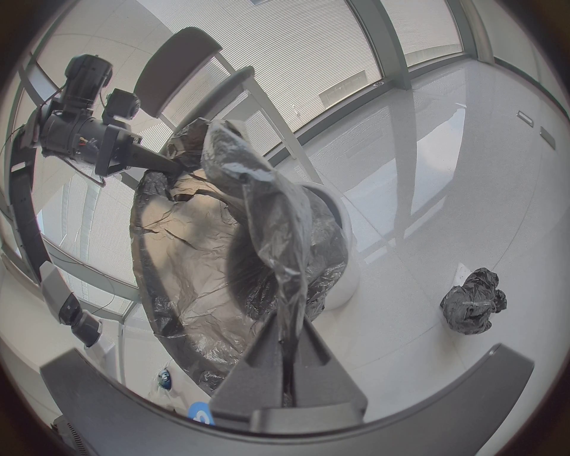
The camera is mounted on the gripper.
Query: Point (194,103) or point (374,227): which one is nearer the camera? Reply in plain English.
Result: Should be point (374,227).
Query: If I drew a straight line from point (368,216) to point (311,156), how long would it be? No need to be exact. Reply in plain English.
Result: It comes to 0.44 m.
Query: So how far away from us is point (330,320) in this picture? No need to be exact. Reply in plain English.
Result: Its depth is about 0.34 m.
